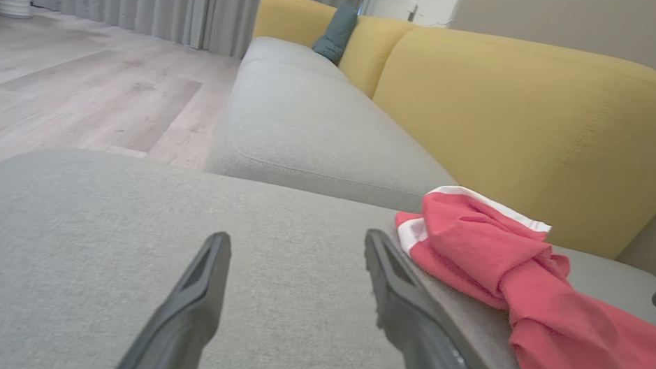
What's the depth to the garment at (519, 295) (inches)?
I'd say 10.9in.
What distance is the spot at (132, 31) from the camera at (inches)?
The spot at (132, 31) sits about 126.0in away.
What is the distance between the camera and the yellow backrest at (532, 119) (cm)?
73.5cm, roughly.
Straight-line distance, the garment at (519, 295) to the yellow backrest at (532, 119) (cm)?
It's about 57.1cm.
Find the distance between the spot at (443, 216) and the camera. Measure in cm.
It's 34.9cm away.
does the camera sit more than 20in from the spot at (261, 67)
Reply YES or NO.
YES
